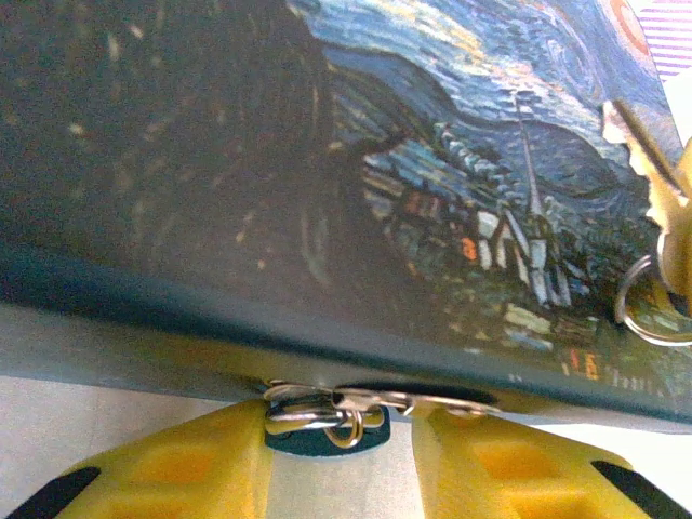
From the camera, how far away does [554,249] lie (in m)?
0.069

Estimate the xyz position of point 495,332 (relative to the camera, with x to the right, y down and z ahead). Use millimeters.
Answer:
(22, 10, 59)

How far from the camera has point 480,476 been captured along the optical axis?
60 mm

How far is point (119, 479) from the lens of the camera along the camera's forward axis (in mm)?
60

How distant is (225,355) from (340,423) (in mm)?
44

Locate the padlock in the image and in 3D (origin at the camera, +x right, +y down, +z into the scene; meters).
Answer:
(324, 424), at (-0.003, 0.032, 0.084)

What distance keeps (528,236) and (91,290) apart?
60mm

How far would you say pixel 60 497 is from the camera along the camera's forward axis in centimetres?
5.6

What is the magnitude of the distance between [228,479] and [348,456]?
0.057 meters

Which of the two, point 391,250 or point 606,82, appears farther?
point 606,82

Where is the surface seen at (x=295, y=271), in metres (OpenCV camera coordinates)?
(-0.005, 0.001, 0.046)

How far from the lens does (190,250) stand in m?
0.040

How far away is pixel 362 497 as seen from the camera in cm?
11.0

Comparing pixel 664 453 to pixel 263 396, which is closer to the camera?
pixel 263 396

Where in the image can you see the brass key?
[647,173]

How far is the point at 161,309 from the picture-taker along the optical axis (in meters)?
0.039

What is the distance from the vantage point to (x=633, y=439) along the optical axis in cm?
18.6

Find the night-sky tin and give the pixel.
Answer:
(357,173)

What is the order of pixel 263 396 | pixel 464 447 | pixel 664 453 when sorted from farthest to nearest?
pixel 664 453
pixel 263 396
pixel 464 447
